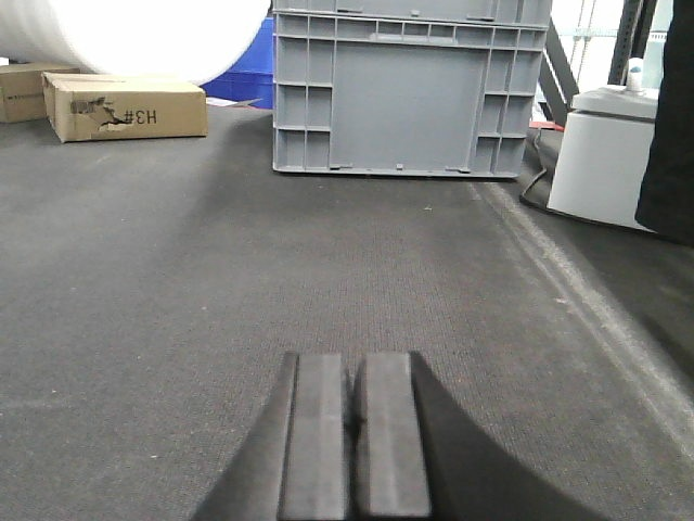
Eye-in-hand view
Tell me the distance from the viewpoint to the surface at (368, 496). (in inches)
2.9
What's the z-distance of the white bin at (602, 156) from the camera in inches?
26.0
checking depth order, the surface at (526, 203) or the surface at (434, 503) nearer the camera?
surface at (434, 503)
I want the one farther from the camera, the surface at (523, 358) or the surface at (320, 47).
surface at (320, 47)
